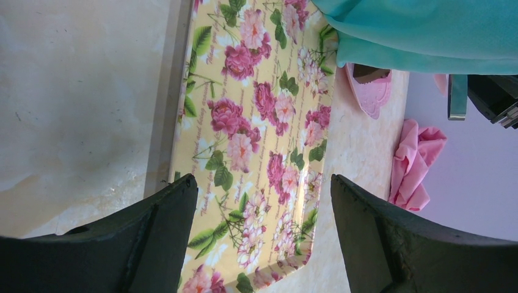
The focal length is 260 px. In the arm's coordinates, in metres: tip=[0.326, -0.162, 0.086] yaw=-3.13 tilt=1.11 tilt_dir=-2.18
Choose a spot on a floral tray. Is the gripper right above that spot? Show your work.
Floral tray: at (250, 133)
Where the gripper would land: (190, 169)
Gap right in the picture: about 0.062 m
Gap up in the picture: about 0.026 m
Picture right, in the arm's axes = (cos(yaw), sin(yaw)) = (cos(-3.13), sin(-3.13)) = (-1.000, -0.012)
Picture up, in the arm's axes = (-sin(yaw), cos(yaw)) = (0.012, -1.000)
Move = gap right * picture right + gap up * picture up = 0.062 * (-1.000, -0.012) + 0.026 * (0.012, -1.000) = (-0.062, -0.027) m
New position = tip + move = (0.326, -0.162) + (-0.062, -0.027) = (0.264, -0.189) m
Length of the move = sqrt((-0.062)^2 + (-0.027)^2) = 0.068 m
Lined up (within 0.02 m)? 0.068 >= 0.02, so no
